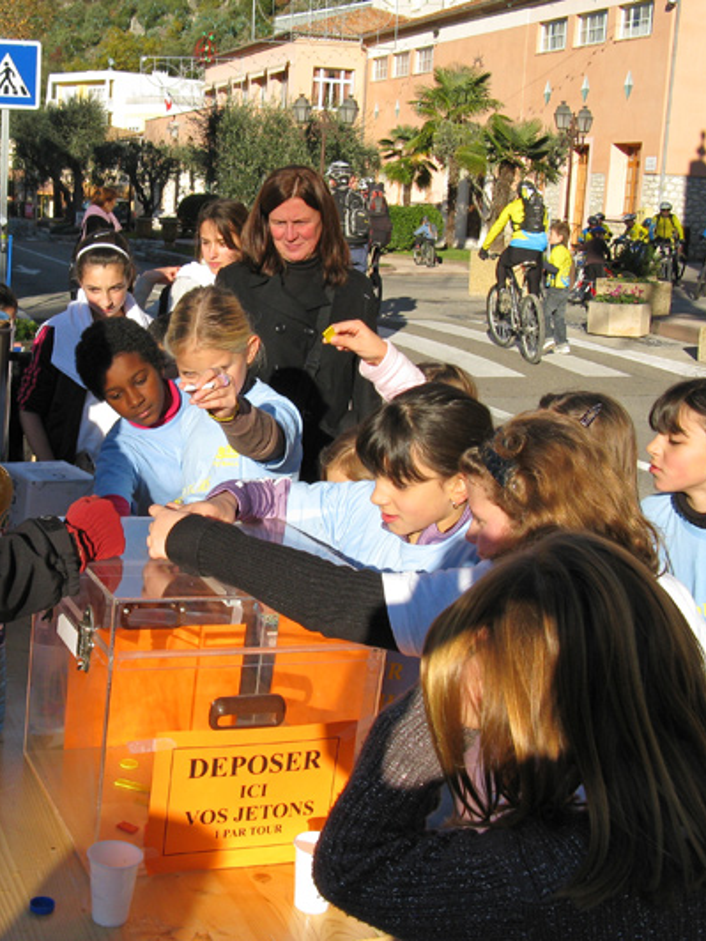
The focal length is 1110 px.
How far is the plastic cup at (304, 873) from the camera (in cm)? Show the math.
Edge pixels: (302, 832), (312, 915)
Real size ~ 13.8 cm
Size in pixels = sqrt((312 - 302)**2 + (915 - 832)**2) = 84 px
Distance from the camera = focal length * real size / size in pixels = 1110 * 13.8 / 84 = 182.4 cm
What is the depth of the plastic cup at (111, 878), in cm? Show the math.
Edge pixels: (115, 840), (115, 927)
Real size ~ 13.8 cm
Size in pixels = 927 - 840 = 87 px
Distance from the camera = focal length * real size / size in pixels = 1110 * 13.8 / 87 = 176.1 cm
